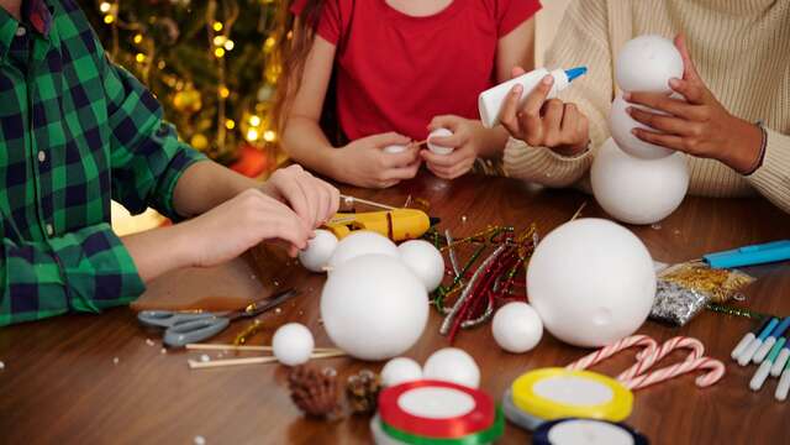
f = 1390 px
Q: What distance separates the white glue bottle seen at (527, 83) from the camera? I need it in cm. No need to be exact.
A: 163 cm.
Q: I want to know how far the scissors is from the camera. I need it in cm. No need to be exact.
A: 134 cm.
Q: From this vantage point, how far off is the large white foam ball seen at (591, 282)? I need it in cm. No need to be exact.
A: 127 cm.
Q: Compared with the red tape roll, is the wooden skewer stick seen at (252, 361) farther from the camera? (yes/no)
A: Yes.
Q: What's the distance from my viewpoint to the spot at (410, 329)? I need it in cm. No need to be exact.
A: 126 cm.
